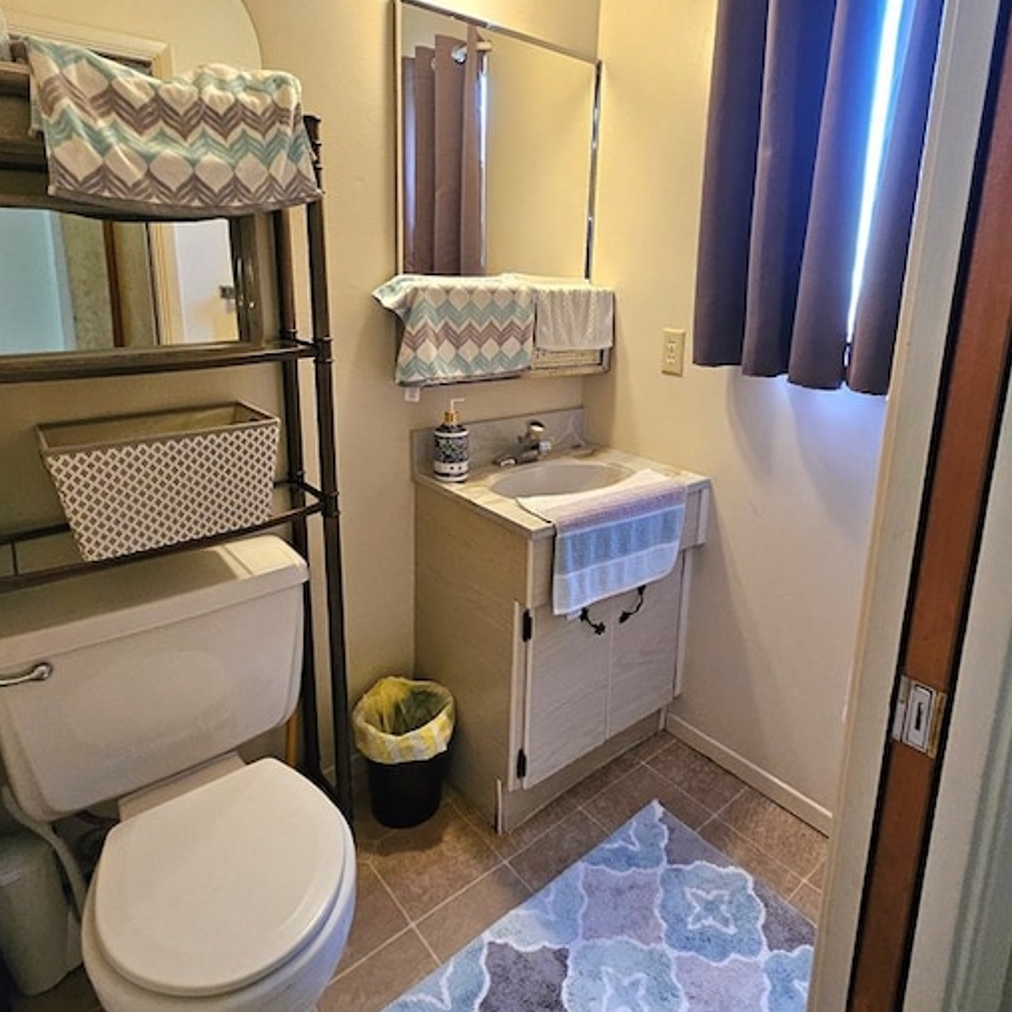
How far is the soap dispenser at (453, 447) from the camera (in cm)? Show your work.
Endpoints: (451, 403), (450, 483)
Physical span ~ 20.8 cm
Span in the image = sqrt((451 - 450)**2 + (483 - 403)**2) = 80 px
Focal length ~ 680 px
Depth = focal length * physical span / span in the image = 680 * 20.8 / 80 = 176.8 cm
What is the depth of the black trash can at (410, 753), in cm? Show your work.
Endpoints: (403, 676), (403, 830)
Physical span ~ 37.9 cm
Span in the image = 830 - 676 = 154 px
Depth = focal length * physical span / span in the image = 680 * 37.9 / 154 = 167.4 cm
